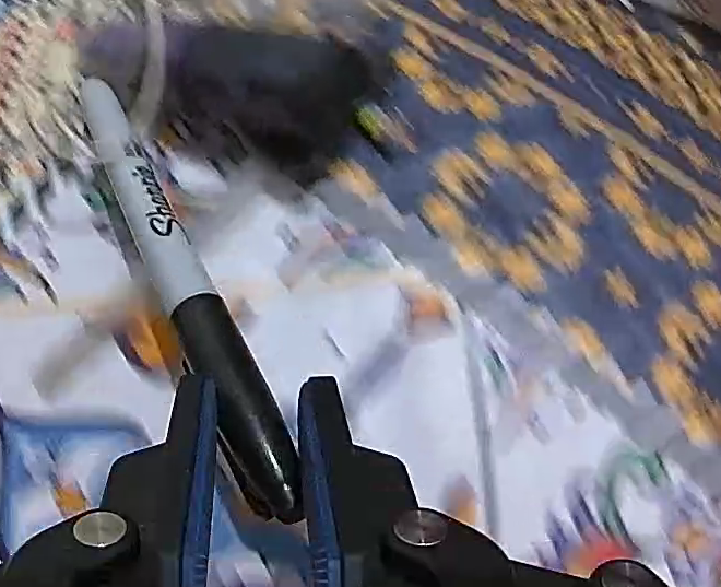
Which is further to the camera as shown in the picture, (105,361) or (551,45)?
(551,45)

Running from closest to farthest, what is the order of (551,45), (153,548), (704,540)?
(153,548) < (704,540) < (551,45)

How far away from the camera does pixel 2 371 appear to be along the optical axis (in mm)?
156

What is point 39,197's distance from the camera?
0.175 meters

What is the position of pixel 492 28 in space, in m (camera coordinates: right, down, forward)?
(0.043, -0.081, 0.197)

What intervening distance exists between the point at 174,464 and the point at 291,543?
6.0cm

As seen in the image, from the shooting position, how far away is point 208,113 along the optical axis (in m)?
0.180

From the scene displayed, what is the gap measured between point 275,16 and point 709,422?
17.1 centimetres

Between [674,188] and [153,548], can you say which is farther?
[674,188]

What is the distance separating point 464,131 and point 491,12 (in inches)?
1.95

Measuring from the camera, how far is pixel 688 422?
149 millimetres

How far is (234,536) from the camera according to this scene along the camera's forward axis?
0.141 m

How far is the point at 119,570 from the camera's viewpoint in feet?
0.229

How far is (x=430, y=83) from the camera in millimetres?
188

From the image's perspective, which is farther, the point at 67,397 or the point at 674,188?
the point at 674,188

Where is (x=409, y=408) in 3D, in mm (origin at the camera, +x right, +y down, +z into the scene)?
(11, 26, 152)

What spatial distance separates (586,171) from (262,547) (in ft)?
0.413

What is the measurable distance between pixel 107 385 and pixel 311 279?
56 millimetres

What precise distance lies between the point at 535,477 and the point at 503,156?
0.276ft

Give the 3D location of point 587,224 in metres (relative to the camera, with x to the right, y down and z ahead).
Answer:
(0.060, -0.017, 0.170)

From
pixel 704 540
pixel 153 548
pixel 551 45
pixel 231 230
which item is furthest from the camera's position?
pixel 551 45

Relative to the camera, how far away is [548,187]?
17.4 cm

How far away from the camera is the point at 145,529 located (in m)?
0.077
